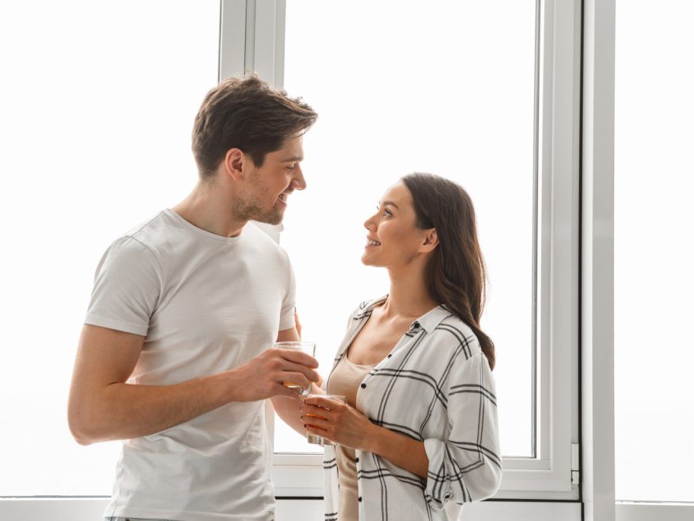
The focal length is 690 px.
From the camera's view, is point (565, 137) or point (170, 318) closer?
point (170, 318)

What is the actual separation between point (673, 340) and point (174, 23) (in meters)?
1.84

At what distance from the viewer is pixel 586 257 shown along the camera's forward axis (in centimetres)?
212

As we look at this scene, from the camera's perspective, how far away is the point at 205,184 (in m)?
1.69

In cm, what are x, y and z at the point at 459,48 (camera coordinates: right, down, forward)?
(35, -67, 218)

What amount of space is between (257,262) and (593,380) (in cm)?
107

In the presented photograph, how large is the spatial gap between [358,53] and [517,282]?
87cm

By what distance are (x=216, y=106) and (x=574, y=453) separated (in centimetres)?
147

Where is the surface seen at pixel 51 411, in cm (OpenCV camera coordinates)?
(-86, 44, 199)

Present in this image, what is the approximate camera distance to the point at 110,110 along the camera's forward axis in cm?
204

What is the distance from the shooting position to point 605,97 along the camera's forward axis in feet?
6.87

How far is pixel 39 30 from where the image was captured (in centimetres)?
202

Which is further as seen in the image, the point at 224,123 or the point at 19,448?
the point at 19,448

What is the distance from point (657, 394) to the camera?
220 centimetres

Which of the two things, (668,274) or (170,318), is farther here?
(668,274)

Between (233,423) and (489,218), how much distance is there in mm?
1047

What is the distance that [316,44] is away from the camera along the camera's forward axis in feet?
6.95

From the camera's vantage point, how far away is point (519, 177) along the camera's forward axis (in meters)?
2.19

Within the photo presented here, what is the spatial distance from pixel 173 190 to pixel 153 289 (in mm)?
584

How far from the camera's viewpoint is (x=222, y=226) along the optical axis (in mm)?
1678

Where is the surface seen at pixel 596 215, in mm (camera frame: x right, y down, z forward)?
(748, -136, 2081)
